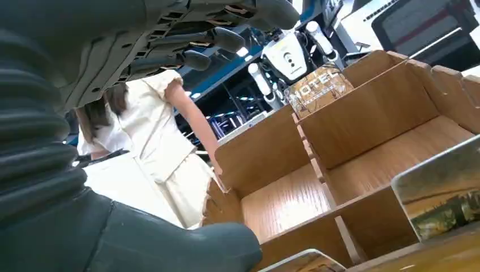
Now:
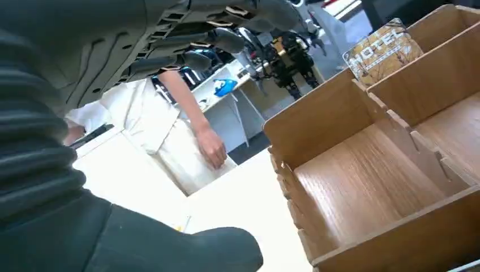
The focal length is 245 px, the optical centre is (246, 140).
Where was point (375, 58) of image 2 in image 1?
[312, 95]
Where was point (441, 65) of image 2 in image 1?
[366, 103]
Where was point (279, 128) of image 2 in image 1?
[228, 155]
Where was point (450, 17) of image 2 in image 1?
[382, 61]
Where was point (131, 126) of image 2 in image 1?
[146, 155]
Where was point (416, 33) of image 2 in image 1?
[349, 74]
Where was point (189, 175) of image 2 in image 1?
[193, 211]
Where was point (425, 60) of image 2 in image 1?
[349, 98]
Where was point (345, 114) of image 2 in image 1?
[288, 146]
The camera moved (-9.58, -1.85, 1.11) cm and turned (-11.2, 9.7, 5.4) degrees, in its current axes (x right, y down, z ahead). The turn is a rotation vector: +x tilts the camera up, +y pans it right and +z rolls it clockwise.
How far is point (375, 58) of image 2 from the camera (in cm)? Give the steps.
In image 1: (312, 95)
Lens distortion: small
Corrected for the turn = (312, 95) rotated by (11.2, -9.7, -5.4) degrees = (265, 41)
Shift in x = 265 − 375 = -110 px
Pixels from centre = 265 − 246 = 19 px
Depth = (focal length × move right − pixels from centre × move ahead) ÷ shift = (245 × (-9.58) − 19 × 1.11) ÷ (-110) = (-2347.1 − 21.09) ÷ (-110) = -2368.19 ÷ (-110) = 21.5 cm
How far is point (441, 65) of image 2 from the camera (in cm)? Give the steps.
In image 1: (366, 103)
Lens distortion: small
Corrected for the turn = (366, 103) rotated by (11.2, -9.7, -5.4) degrees = (317, 47)
Shift in x = 317 − 441 = -124 px
Pixels from centre = 317 − 246 = 71 px
Depth = (focal length × move right − pixels from centre × move ahead) ÷ shift = (245 × (-9.58) − 71 × 1.11) ÷ (-124) = (-2347.1 − 78.81) ÷ (-124) = -2425.91 ÷ (-124) = 19.6 cm
